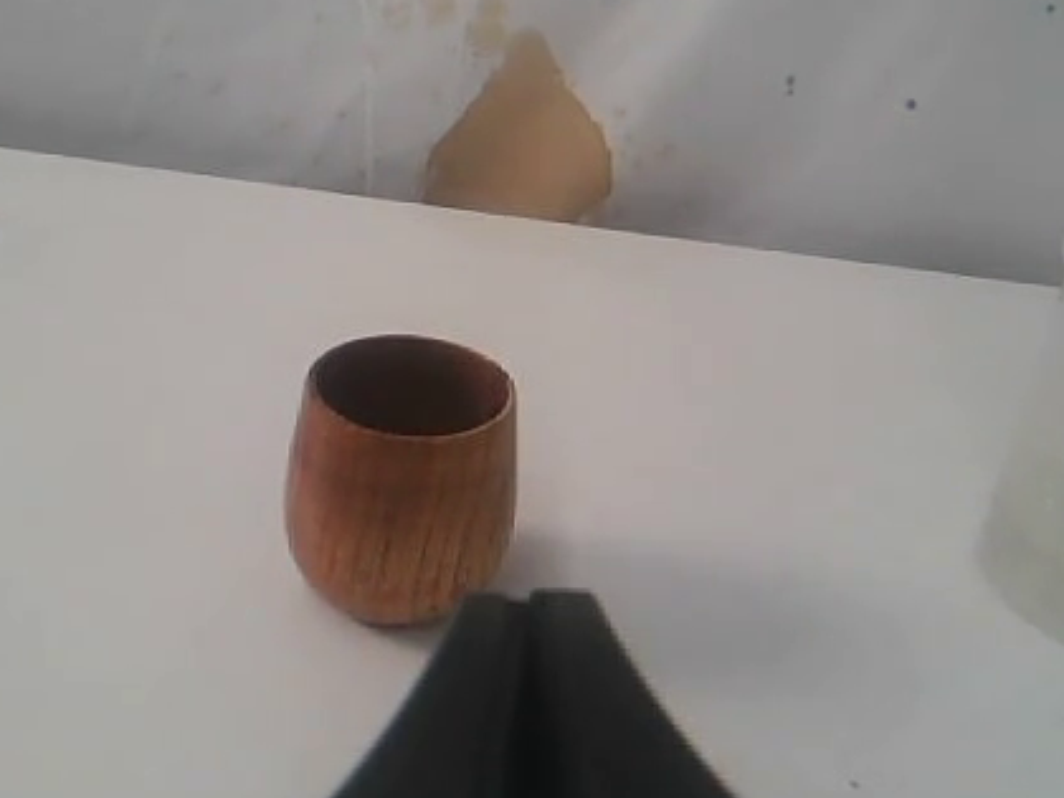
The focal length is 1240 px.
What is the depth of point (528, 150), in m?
0.72
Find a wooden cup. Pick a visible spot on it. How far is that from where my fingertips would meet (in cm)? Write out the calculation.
Where the fingertips would meet: at (524, 661), depth ≈ 12.0 cm
Wooden cup: at (399, 497), depth ≈ 34.8 cm
Forward = object depth - fingertip depth = 34.8 - 12.0 = 22.8 cm
Right of the fingertips ≈ -3.2 cm
Down from the fingertips ≈ 1.5 cm
Total distance = √(forward² + right² + down²) = √(22.8² + (-3.2)² + 1.5²) = 23.1 cm
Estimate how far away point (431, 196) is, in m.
0.74
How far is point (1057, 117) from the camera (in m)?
0.70
